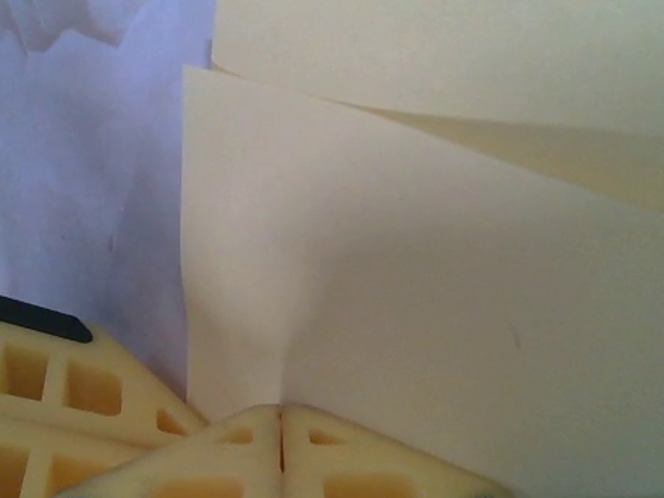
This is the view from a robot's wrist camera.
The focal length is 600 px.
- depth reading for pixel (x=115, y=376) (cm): 11
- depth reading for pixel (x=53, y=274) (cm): 14
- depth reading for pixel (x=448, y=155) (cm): 7
